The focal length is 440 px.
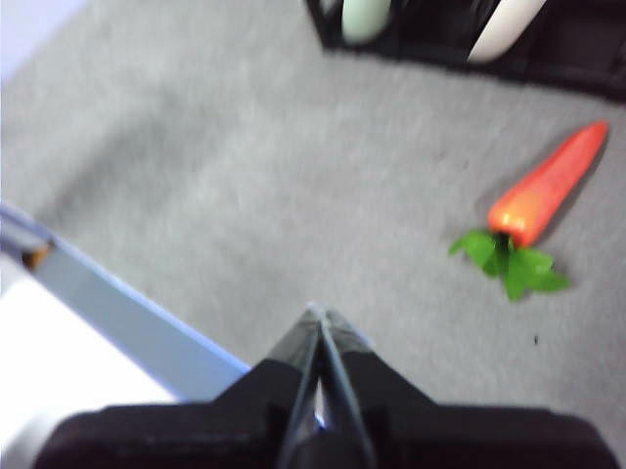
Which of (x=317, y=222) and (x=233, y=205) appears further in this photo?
(x=233, y=205)

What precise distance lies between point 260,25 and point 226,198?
0.916ft

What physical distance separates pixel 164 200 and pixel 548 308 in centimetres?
39.9

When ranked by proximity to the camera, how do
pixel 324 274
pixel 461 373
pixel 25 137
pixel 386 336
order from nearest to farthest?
1. pixel 461 373
2. pixel 386 336
3. pixel 324 274
4. pixel 25 137

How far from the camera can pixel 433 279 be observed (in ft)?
1.200

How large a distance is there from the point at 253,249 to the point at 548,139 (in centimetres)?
28.9

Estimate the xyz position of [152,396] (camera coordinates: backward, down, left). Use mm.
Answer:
(-406, 149, 154)

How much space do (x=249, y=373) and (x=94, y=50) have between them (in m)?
0.783

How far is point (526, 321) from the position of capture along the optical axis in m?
0.330

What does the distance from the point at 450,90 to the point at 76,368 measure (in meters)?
0.469

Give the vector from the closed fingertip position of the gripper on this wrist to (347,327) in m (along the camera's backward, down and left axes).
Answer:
(0.015, 0.000, -0.007)

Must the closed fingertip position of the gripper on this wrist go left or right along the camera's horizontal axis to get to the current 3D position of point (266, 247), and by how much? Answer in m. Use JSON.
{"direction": "left", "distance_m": 0.053}

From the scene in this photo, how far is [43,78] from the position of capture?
0.721 meters

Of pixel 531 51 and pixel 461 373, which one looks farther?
pixel 531 51

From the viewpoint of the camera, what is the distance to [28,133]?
655 mm

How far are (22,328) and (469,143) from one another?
508 millimetres

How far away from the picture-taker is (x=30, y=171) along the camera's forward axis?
608 mm

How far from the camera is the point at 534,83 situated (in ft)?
1.385

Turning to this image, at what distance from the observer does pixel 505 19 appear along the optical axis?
34.0cm

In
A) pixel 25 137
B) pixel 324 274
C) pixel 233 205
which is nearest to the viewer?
pixel 324 274

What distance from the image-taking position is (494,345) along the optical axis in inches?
12.96

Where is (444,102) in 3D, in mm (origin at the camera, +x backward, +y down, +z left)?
(-447, -133, -125)

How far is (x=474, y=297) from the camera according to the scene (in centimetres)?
35.0

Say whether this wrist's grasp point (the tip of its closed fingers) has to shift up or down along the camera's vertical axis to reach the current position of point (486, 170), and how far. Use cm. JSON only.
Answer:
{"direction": "up", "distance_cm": 8.2}

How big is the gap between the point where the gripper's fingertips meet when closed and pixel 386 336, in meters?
0.236

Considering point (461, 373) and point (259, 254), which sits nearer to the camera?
point (461, 373)

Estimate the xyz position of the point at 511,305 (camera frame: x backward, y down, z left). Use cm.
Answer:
(-33.8, 5.5, -14.5)
